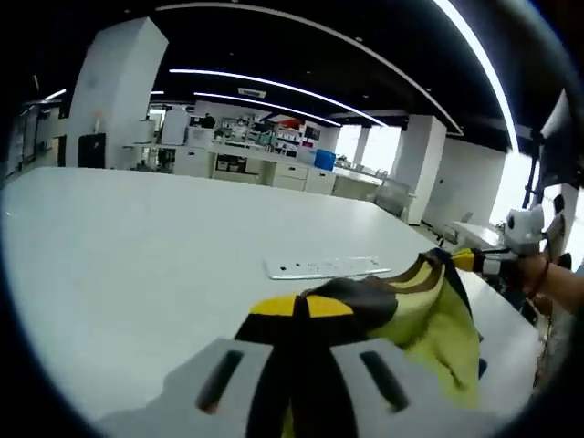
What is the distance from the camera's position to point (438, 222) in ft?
12.688

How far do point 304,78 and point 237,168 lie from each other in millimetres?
2645

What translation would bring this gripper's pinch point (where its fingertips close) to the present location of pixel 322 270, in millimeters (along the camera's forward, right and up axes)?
(239, 48, -57)

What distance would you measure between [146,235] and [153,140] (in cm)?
222.4

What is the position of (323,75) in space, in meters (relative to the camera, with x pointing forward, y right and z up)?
(3.244, 0.513, 2.944)

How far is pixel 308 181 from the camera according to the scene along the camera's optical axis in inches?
93.34

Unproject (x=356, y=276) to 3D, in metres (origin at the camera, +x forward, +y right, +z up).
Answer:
(0.366, 0.116, -0.125)

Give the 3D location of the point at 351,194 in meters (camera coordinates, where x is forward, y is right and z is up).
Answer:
(2.992, 0.843, 0.329)

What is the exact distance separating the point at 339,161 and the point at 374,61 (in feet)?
10.055

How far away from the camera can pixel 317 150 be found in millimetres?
2583

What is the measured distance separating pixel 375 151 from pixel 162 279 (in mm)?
5784

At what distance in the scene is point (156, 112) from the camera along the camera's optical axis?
3.827m

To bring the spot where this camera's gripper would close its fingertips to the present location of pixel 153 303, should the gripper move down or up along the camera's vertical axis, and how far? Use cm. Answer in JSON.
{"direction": "down", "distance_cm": 6.7}

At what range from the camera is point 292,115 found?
17.516ft

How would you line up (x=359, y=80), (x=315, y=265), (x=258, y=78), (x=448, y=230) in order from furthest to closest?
(x=258, y=78) → (x=359, y=80) → (x=448, y=230) → (x=315, y=265)

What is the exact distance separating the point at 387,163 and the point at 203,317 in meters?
5.360

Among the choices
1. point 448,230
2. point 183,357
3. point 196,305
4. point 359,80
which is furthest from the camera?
point 359,80

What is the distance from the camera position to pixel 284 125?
16.628 feet

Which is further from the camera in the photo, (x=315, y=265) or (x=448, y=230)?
(x=448, y=230)

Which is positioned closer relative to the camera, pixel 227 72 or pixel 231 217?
pixel 231 217

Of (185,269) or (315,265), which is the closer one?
(185,269)

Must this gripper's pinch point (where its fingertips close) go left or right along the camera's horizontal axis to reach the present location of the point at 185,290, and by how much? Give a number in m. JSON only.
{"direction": "left", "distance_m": 0.160}

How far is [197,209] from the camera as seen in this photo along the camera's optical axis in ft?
1.568

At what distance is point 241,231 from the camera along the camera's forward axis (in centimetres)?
43.1

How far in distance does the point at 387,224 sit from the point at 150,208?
85.9 cm

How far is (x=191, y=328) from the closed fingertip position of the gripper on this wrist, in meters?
0.161

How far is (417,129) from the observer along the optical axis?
11.259 ft
